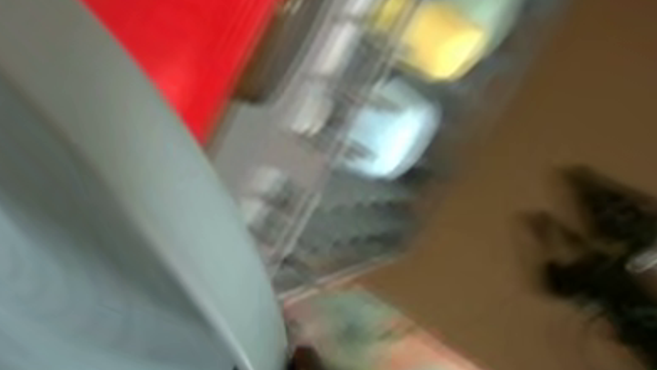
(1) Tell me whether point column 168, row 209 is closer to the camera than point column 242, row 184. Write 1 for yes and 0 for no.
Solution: 1
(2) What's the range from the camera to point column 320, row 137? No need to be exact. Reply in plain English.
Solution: The distance between the lens and point column 320, row 137 is 49 cm.
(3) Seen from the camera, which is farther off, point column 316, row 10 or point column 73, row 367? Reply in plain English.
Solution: Measured from the camera, the farther of point column 316, row 10 and point column 73, row 367 is point column 316, row 10.
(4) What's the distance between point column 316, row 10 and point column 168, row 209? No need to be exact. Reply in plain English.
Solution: The 3D distance between point column 316, row 10 and point column 168, row 209 comes to 40 cm.
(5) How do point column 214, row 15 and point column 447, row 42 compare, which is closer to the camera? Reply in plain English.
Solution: In the depth comparison of point column 214, row 15 and point column 447, row 42, the closer one is point column 214, row 15.
